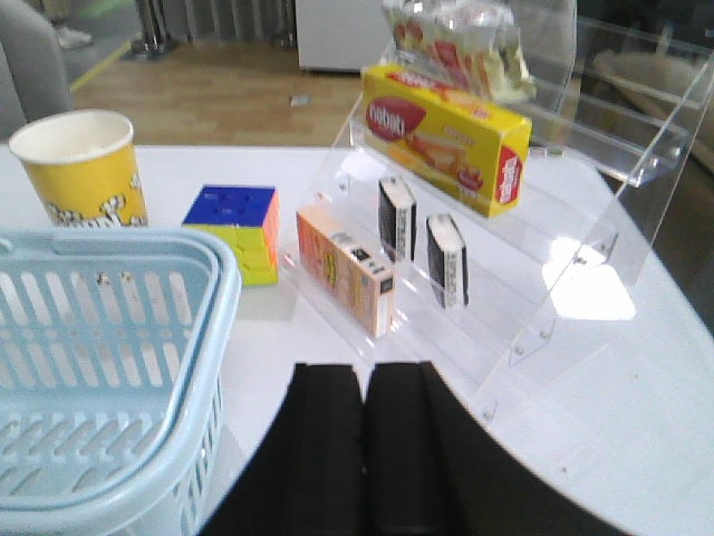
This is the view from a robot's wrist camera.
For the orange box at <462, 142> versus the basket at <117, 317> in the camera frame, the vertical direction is up.
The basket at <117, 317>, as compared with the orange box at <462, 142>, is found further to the left in the image.
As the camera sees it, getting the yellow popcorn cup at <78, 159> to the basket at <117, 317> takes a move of 7 cm right, 14 cm down and 8 cm back.
